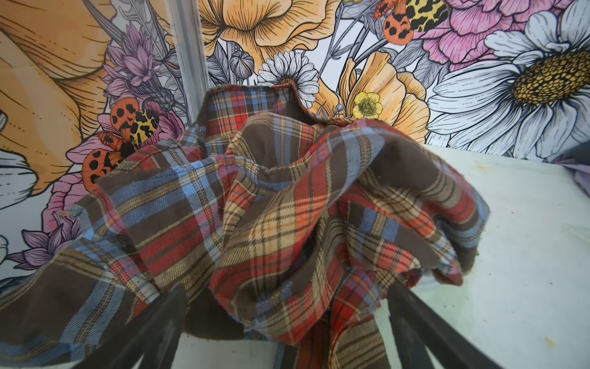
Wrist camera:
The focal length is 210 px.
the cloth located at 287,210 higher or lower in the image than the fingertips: higher
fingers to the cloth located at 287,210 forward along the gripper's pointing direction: 0.02 m
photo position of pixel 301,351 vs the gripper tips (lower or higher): lower
